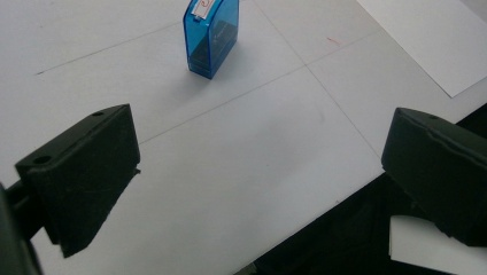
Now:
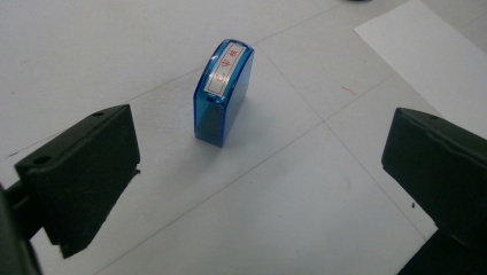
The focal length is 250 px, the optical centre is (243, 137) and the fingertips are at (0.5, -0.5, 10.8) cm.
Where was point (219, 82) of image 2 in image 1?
[204, 7]
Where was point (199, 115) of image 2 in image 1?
[189, 41]
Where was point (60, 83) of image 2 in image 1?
[79, 21]
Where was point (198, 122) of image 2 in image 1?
[190, 51]
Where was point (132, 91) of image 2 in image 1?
[139, 30]
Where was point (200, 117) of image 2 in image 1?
[192, 48]
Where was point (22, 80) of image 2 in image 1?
[49, 17]
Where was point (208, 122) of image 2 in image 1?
[200, 55]
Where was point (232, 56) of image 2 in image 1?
out of view
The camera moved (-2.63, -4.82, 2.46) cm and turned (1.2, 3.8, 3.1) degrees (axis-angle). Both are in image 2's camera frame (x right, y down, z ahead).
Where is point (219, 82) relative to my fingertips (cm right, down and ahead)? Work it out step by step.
Match in image 1: (204, 7)
Lens distortion: small
Without the rotation = (204, 7) rotated by (-1.2, -3.8, -3.1) degrees = (180, 15)
Parallax in y = 15 − 82 = -67 px
Pixels from centre = 15 − 137 = -122 px
Depth = (focal length × move down − pixels from centre × move ahead) ÷ parallax = (250 × (-4.82) − (-122) × 2.46) ÷ (-67) = (-1205 − (-300.12)) ÷ (-67) = -904.88 ÷ (-67) = 13.5 cm
Right of the camera = (x − centre x) × depth ÷ focal length = (219 − 243) × 13.5 ÷ 250 = -1.3 cm
Down from the camera = (y − centre y) × depth ÷ focal length = (82 − 137) × 13.5 ÷ 250 = -3.0 cm
Offset = (right, down, depth) − fingertips = (-1.3, -3.0, 13.5) − (0.5, -0.5, 10.8) = (-1.8, -2.5, 2.7) cm
If I closed now, would that point be between the fingertips? no
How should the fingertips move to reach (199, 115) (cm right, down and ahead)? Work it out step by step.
Match in image 1: (189, 41)
Lens distortion: small
Without the rotation = (189, 41) rotated by (-1.2, -3.8, -3.1) degrees = (167, 49)
Parallax in y = 49 − 115 = -66 px
Pixels from centre = 49 − 137 = -88 px
Depth = (focal length × move down − pixels from centre × move ahead) ÷ parallax = (250 × (-4.82) − (-88) × 2.46) ÷ (-66) = (-1205 − (-216.48)) ÷ (-66) = -988.52 ÷ (-66) = 15.0 cm
Right of the camera = (x − centre x) × depth ÷ focal length = (199 − 243) × 15.0 ÷ 250 = -2.6 cm
Down from the camera = (y − centre y) × depth ÷ focal length = (115 − 137) × 15.0 ÷ 250 = -1.3 cm
Offset = (right, down, depth) − fingertips = (-2.6, -1.3, 15.0) − (0.5, -0.5, 10.8) = (-3.1, -0.8, 4.2) cm
If I closed now, would that point be between the fingertips? no
